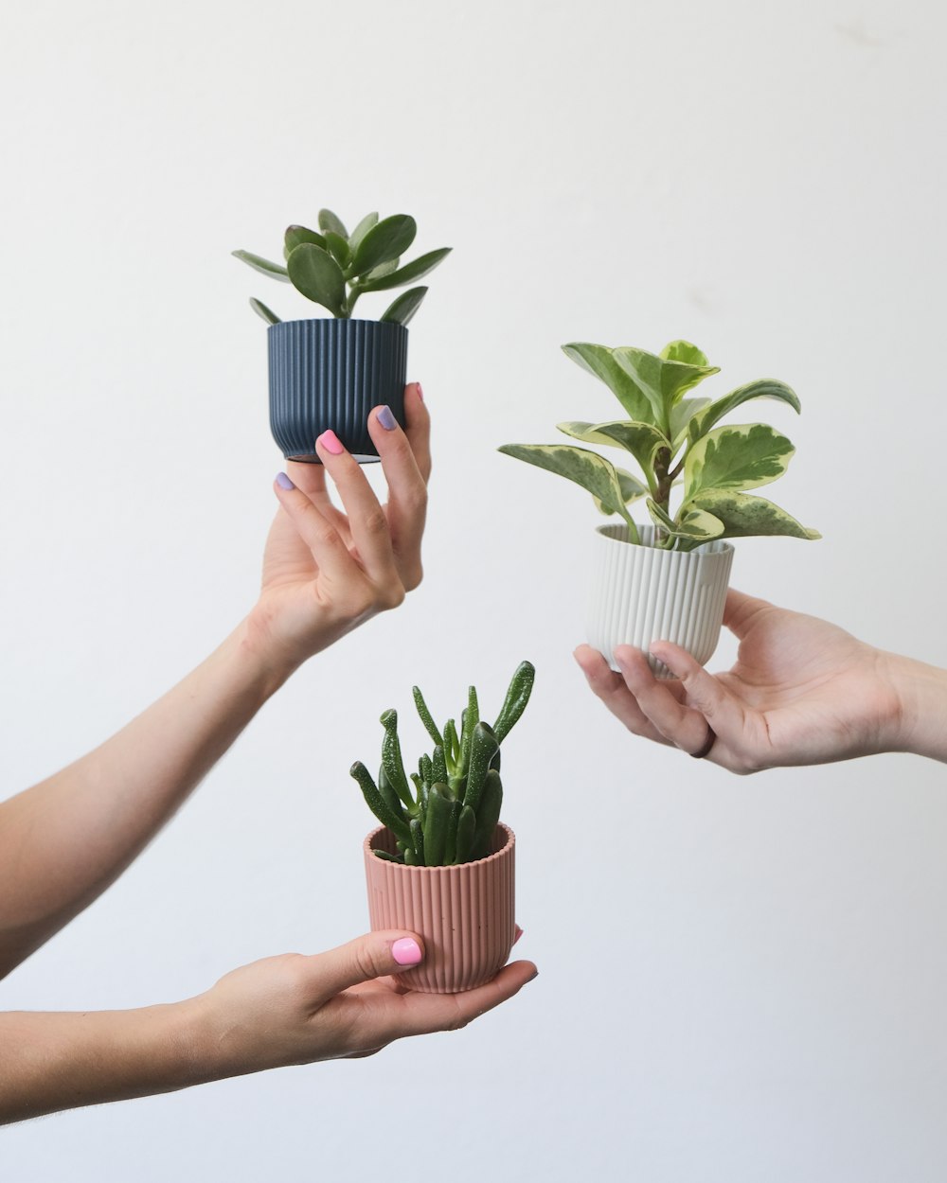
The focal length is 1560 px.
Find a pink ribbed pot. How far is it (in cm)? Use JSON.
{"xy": [446, 912], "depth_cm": 79.6}
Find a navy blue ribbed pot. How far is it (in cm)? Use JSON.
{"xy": [334, 382], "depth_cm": 82.9}
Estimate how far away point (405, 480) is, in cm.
83.7
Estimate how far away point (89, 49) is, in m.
1.103
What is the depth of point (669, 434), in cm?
85.3
